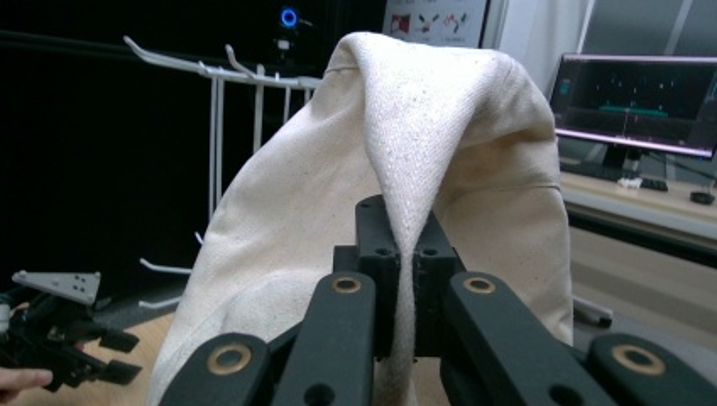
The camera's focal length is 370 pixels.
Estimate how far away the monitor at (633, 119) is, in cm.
151.3
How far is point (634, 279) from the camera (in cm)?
108.8
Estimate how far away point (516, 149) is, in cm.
16.3
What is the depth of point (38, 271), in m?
1.111
